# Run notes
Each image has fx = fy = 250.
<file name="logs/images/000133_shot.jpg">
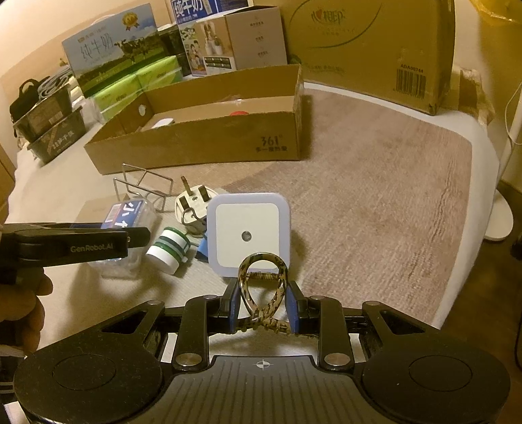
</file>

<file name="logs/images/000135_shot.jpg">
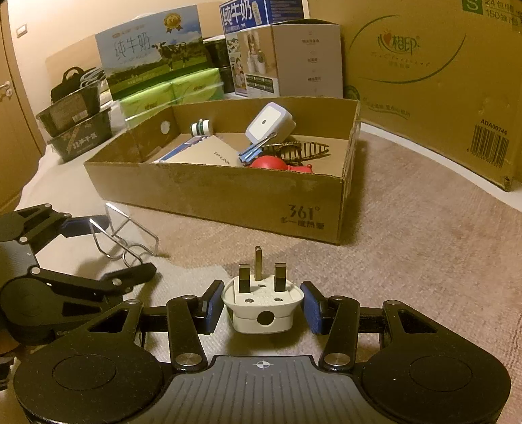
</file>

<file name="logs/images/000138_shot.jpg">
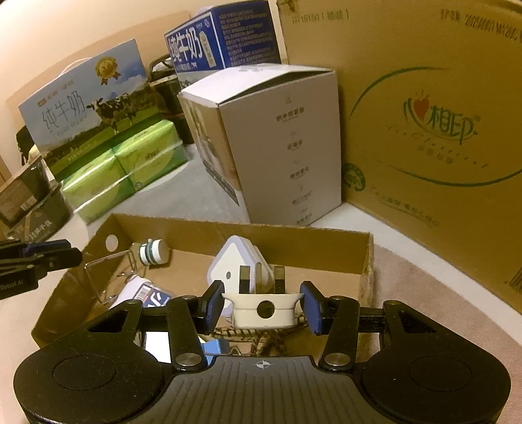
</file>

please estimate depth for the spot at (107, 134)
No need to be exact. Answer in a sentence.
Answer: In camera coordinates, the spot at (107, 134) has a depth of 44 cm.
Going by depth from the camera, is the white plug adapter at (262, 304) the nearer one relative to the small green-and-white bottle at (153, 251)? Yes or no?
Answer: yes
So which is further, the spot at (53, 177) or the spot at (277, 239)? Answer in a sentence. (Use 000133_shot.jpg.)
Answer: Comparing the spot at (53, 177) with the spot at (277, 239), the object at greater depth is the spot at (53, 177).
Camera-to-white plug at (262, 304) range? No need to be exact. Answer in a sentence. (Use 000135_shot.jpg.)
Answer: In camera coordinates, the white plug at (262, 304) has a depth of 12 cm.
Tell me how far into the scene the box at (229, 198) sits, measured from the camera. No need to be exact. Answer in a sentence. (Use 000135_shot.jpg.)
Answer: From the look of it, the box at (229, 198) is 22 cm from the camera.
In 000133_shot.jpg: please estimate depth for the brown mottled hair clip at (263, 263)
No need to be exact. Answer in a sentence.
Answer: The brown mottled hair clip at (263, 263) appears at a camera distance of 15 cm.
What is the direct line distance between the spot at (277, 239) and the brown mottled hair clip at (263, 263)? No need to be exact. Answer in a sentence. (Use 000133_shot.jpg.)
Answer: The direct distance between the spot at (277, 239) and the brown mottled hair clip at (263, 263) works out to 4 cm.
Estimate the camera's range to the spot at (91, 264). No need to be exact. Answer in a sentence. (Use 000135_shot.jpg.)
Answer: The distance from the camera to the spot at (91, 264) is 23 cm.
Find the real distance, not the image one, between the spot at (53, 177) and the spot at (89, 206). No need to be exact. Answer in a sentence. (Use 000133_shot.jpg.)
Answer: The spot at (53, 177) and the spot at (89, 206) are 29 cm apart.
